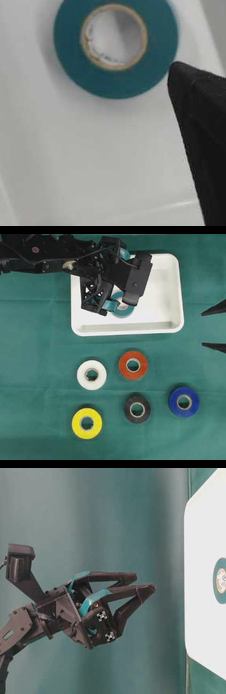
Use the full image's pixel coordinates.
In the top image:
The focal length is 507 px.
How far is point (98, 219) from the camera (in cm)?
32.2
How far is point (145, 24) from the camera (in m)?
0.275
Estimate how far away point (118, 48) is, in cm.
28.7
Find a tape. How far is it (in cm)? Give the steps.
Position in the image: (115, 84)
Edges: (53, 36), (178, 36)
Apparent span = 178 − 53 = 125 px
True span ≈ 7.0 cm
Depth = focal length × true span / apparent span = 507 × 7.0 / 125 = 28.4 cm
